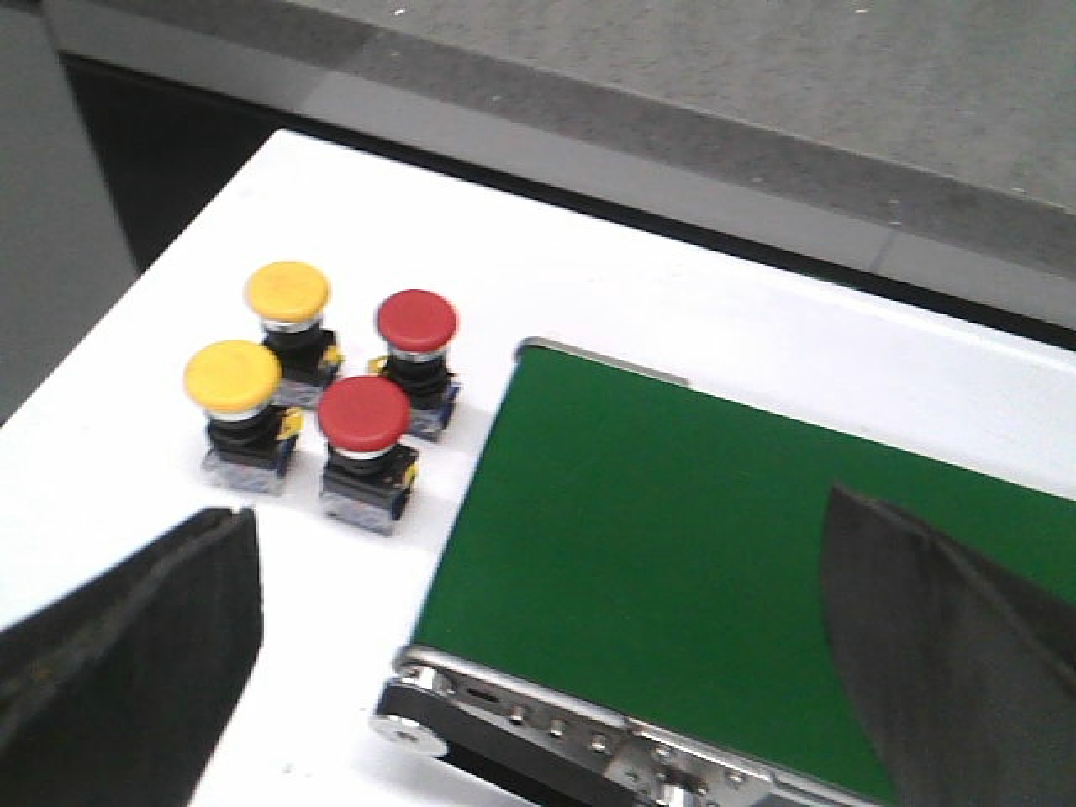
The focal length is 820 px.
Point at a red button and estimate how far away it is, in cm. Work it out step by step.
Position in the image: (416, 320)
Edge pixels: (377, 321), (456, 321)
Apparent size = 456 - 377 = 79 px
Actual size ~ 3.5 cm
Distance from the camera = focal length * actual size / apparent size = 820 * 3.5 / 79 = 36.3 cm
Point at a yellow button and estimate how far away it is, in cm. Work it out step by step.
Position in the image: (229, 377)
Edge pixels: (184, 376), (279, 376)
Apparent size = 279 - 184 = 95 px
Actual size ~ 3.7 cm
Distance from the camera = focal length * actual size / apparent size = 820 * 3.7 / 95 = 31.9 cm
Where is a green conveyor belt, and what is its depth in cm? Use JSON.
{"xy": [629, 564], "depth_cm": 31.5}
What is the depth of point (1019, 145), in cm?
49.1
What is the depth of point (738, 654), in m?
0.30
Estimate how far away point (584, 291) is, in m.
0.51
